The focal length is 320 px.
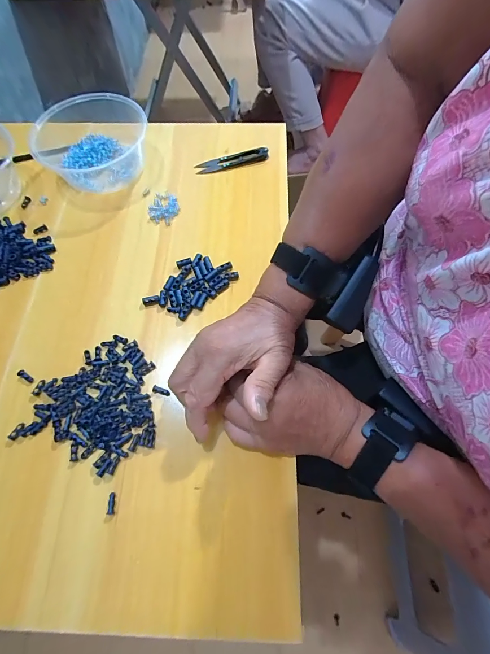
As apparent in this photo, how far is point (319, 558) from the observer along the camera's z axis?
682mm

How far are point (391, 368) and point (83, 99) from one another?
0.509 m

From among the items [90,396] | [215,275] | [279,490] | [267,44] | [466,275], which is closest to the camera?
[466,275]

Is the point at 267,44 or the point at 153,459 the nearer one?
the point at 153,459

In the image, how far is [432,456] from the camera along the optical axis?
24.8cm

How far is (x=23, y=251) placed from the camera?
0.381m

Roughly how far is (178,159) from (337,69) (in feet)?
2.238

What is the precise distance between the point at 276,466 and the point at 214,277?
211 millimetres

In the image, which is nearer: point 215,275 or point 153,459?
point 153,459

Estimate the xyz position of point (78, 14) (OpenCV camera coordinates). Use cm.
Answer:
(-57.0, -107.0, 108.7)

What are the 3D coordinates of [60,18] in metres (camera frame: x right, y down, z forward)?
(-0.623, -1.043, 1.072)

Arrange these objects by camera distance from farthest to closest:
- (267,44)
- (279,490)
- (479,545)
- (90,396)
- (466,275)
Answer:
(267,44) → (90,396) → (279,490) → (479,545) → (466,275)

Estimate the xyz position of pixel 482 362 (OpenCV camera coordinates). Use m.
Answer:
(0.140, 0.021, 0.187)

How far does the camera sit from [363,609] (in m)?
0.629

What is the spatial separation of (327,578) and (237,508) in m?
0.557

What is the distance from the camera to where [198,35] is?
106.8 centimetres

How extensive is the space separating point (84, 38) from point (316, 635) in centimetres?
191.1

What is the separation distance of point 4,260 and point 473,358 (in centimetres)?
47.1

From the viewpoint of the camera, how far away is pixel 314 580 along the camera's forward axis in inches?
26.06

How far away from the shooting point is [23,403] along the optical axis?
1.035 ft

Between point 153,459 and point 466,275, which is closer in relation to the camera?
point 466,275

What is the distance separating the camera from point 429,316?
23.7 centimetres

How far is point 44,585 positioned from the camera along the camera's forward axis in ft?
0.824
